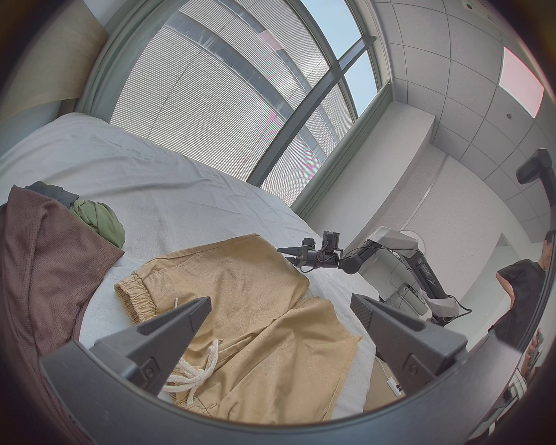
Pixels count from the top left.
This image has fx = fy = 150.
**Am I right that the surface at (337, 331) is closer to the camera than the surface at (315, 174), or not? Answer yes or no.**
Yes.

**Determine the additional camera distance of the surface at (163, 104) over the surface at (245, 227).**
The range offset of the surface at (163, 104) beyond the surface at (245, 227) is 0.09m.

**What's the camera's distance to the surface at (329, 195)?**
The z-distance from the camera to the surface at (329, 195) is 2.23m.

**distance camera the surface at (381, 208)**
The surface at (381, 208) lies at roughly 1.93m from the camera.

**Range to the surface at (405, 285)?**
The surface at (405, 285) has a depth from the camera of 1.87m.

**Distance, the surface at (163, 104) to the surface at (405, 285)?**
The 3D distance between the surface at (163, 104) and the surface at (405, 285) comes to 3.60m.

